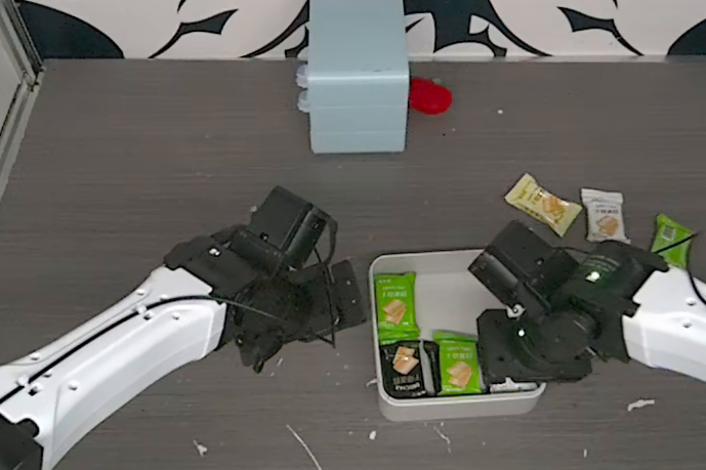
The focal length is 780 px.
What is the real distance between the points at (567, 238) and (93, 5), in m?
0.773
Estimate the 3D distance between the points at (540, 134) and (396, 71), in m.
0.282
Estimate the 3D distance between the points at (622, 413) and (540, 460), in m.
0.112
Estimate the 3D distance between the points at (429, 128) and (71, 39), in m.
0.585
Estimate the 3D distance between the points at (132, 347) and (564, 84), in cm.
86.2
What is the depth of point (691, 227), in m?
1.021
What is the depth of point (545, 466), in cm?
84.5
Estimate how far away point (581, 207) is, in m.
1.048
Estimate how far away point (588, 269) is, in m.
0.602
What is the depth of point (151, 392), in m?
0.549
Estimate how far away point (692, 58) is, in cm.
124.3
